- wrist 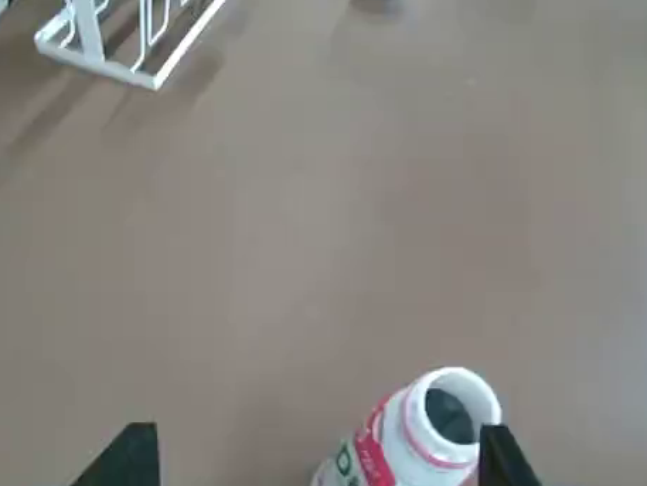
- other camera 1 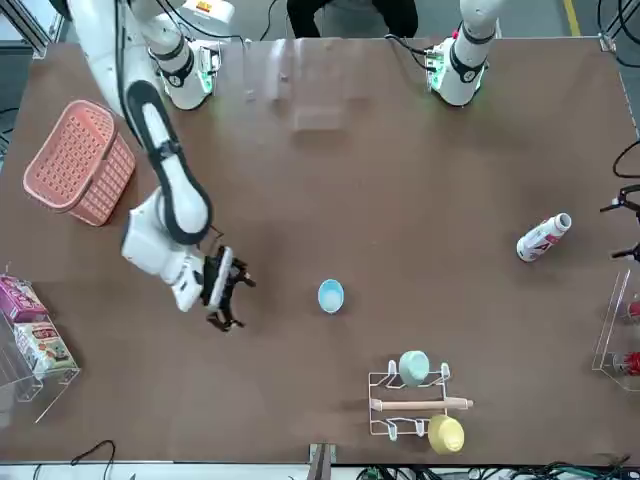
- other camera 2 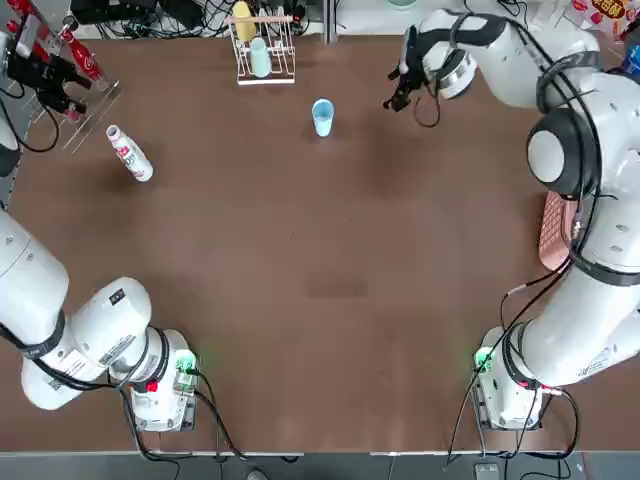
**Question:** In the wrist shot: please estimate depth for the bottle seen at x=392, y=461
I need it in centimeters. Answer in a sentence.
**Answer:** The bottle seen at x=392, y=461 appears at a camera distance of 23.7cm.

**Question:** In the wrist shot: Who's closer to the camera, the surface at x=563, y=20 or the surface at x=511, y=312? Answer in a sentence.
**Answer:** Of the surface at x=563, y=20 and the surface at x=511, y=312, the lower depth value goes to the surface at x=511, y=312.

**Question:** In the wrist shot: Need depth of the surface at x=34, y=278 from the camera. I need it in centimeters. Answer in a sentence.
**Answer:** The surface at x=34, y=278 has a depth from the camera of 43.5cm.

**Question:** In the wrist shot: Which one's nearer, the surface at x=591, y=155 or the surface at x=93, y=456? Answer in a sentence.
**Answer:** In the comparison between the surface at x=591, y=155 and the surface at x=93, y=456, the closer to the camera is the surface at x=93, y=456.

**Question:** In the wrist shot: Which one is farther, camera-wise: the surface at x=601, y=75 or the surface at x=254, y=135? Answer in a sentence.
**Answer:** Between the surface at x=601, y=75 and the surface at x=254, y=135, the one lying at greater depth is the surface at x=601, y=75.

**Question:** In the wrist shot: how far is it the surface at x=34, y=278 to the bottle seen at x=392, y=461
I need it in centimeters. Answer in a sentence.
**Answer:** A straight line from the surface at x=34, y=278 to the bottle seen at x=392, y=461 would be 32.9cm long.

